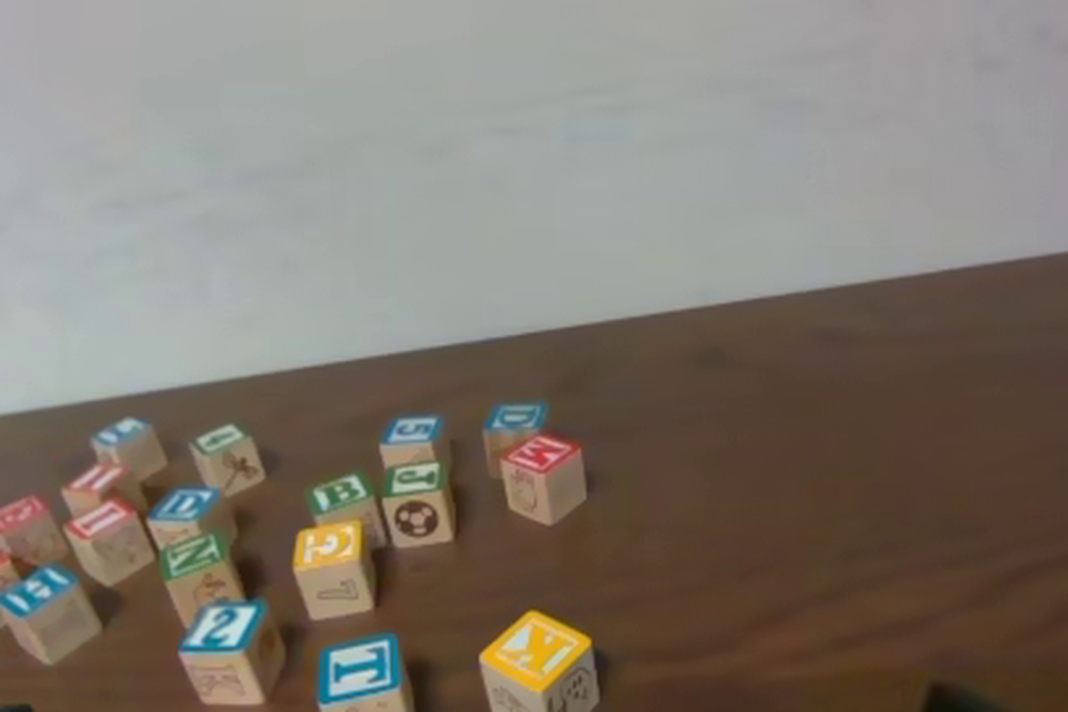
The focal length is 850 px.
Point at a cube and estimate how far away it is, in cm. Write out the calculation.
Location: (229, 645)
Edge pixels: (181, 653), (284, 653)
Size in pixels = 284 − 181 = 103 px
Real size ≈ 4.1 cm
Depth = focal length × real size ÷ size in pixels = 850 × 4.1 ÷ 103 = 33.8 cm
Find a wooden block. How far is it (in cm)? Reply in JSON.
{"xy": [537, 658], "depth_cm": 29.4}
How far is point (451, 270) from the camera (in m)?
0.595
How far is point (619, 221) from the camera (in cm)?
57.1
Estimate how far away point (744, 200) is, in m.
0.560
